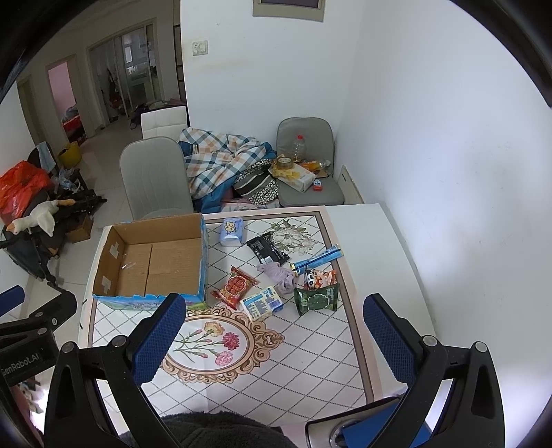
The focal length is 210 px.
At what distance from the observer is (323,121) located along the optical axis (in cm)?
119.5

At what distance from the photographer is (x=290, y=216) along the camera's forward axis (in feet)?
2.430

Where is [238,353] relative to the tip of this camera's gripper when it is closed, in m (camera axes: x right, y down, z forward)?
(-0.089, 0.257, 0.332)

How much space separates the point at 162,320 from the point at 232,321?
18.50 inches

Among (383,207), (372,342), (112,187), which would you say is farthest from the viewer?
(112,187)

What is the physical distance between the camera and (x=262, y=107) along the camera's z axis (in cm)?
112.8

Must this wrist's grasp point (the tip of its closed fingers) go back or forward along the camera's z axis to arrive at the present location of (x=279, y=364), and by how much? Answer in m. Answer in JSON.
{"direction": "forward", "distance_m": 0.319}

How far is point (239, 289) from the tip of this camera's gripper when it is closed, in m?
0.437

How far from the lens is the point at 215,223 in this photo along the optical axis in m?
0.707

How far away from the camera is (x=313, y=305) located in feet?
1.677

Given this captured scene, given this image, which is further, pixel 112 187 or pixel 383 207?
pixel 112 187

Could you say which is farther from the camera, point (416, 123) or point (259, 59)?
point (259, 59)

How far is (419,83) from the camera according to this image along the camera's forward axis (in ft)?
1.553

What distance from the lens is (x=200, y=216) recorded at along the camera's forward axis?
587 millimetres

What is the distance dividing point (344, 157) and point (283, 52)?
0.740 metres

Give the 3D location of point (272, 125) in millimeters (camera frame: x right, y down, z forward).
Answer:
(-10, -684, 1225)

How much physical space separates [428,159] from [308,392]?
78.0 centimetres

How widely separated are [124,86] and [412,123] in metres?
4.730

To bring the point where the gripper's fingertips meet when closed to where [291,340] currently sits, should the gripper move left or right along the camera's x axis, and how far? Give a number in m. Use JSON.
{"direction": "right", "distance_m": 0.043}

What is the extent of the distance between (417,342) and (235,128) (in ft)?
4.571

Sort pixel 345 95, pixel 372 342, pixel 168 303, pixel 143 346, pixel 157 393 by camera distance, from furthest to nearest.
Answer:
pixel 345 95
pixel 372 342
pixel 157 393
pixel 168 303
pixel 143 346

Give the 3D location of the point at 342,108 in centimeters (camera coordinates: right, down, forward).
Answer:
(43.6, -79.4, 113.3)

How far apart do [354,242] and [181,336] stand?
0.602 metres

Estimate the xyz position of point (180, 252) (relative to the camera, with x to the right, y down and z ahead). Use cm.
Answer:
(-28.9, 5.7, 61.6)

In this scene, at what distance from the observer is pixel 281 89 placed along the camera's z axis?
41.02 inches

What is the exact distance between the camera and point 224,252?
0.636 metres
